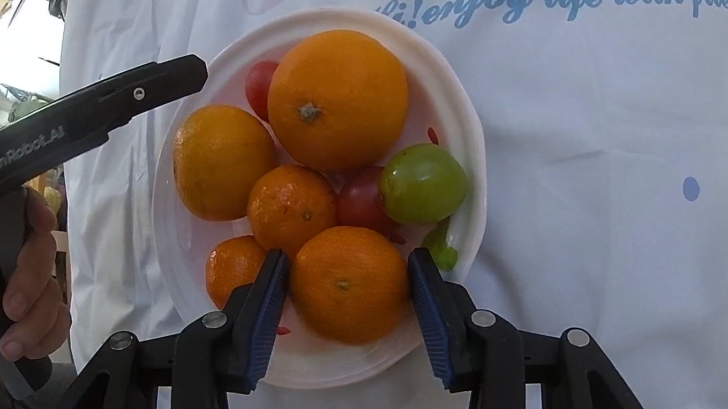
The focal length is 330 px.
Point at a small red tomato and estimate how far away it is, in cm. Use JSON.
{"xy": [260, 74], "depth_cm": 16.7}
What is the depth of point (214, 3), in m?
0.227
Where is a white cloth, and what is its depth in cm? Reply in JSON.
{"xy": [623, 166], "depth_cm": 9.8}
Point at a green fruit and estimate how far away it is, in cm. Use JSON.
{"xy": [423, 183], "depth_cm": 10.9}
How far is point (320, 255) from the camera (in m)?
0.109
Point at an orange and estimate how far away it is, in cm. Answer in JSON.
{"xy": [337, 96], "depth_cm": 11.9}
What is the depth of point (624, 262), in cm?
9.2
